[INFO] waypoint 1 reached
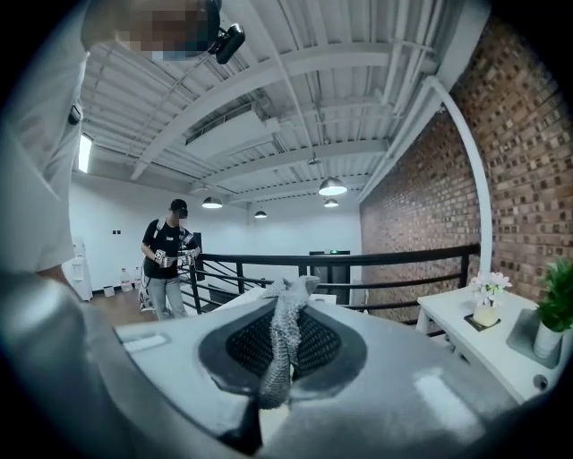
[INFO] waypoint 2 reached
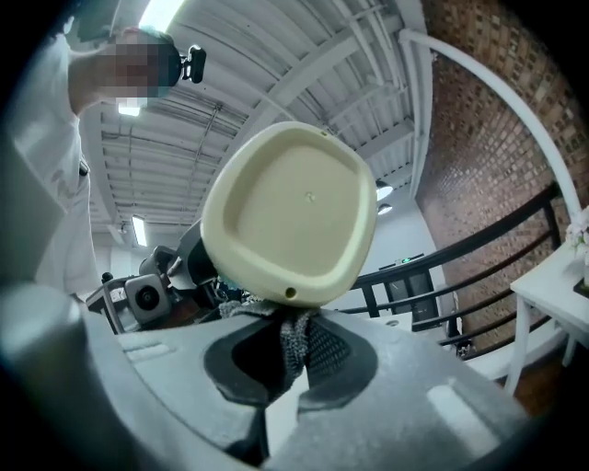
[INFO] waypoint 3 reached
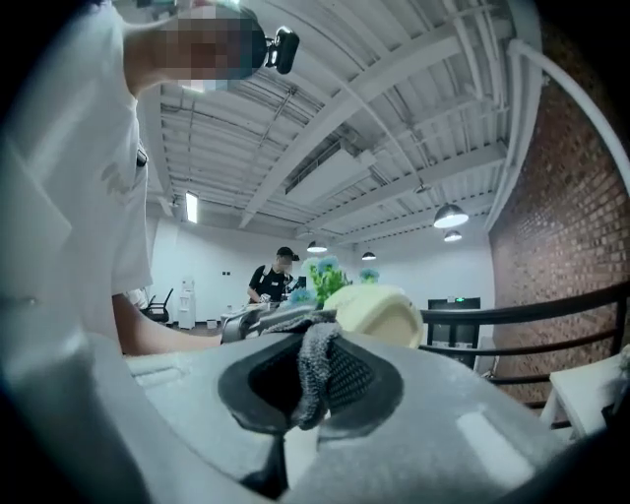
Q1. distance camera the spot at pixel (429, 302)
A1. 4.61 m.

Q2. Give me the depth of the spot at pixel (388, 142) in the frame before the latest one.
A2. 1.96 m.

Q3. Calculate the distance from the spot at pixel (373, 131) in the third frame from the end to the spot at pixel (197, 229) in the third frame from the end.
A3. 5.44 m.

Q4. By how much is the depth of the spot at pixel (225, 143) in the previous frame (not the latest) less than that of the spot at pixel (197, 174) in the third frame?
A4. 0.51 m.

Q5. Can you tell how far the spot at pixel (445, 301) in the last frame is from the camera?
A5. 4.21 m.

